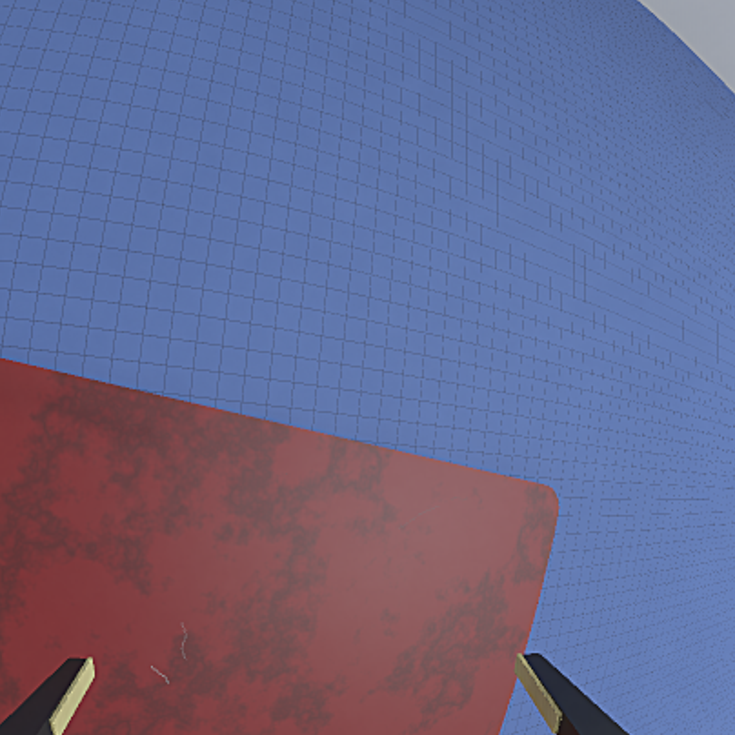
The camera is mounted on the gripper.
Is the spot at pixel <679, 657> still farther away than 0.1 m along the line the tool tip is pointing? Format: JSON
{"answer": true}

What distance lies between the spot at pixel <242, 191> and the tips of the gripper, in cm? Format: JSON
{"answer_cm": 18}

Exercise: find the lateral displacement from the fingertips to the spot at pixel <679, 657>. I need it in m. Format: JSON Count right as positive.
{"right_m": 0.30}

